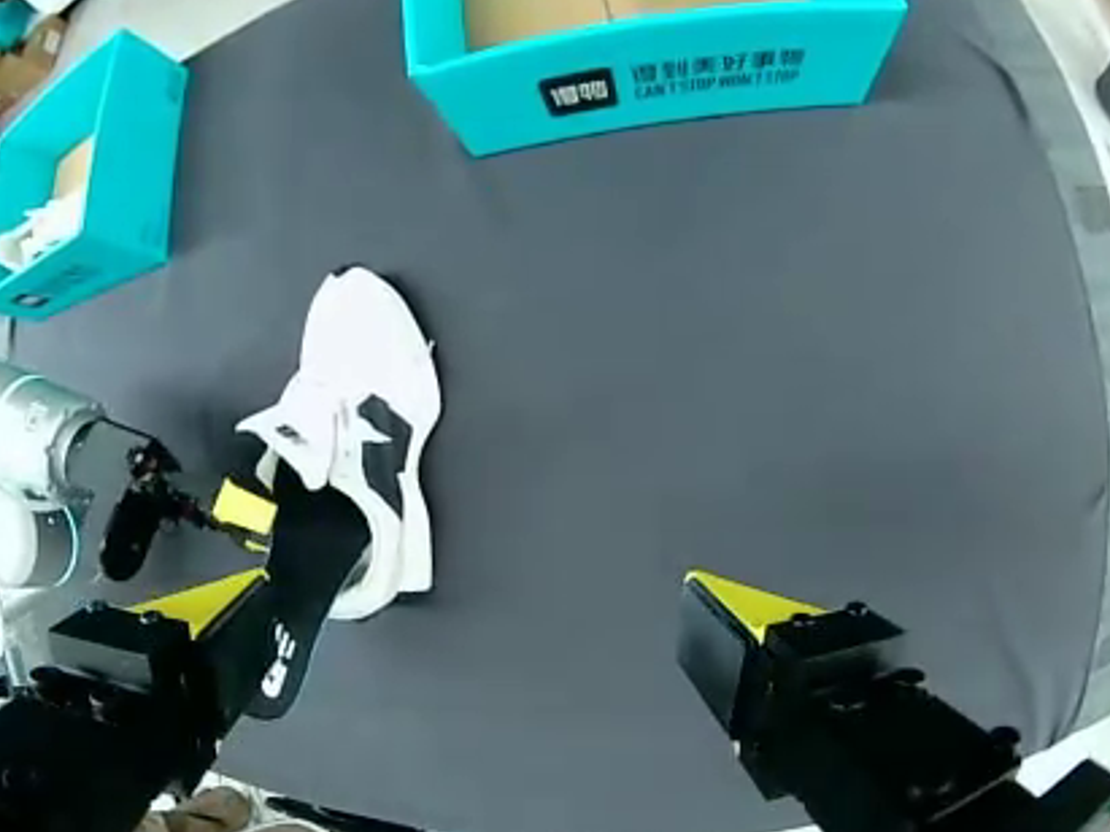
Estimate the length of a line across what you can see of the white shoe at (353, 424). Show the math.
Actual size ≈ 24.2 cm
Opposite edges: (305, 328), (431, 582)
Size in pixels = √((431 - 305)² + (582 - 328)²) = 284 px
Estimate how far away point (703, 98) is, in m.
0.395
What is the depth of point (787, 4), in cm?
27.9
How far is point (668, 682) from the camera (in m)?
0.401
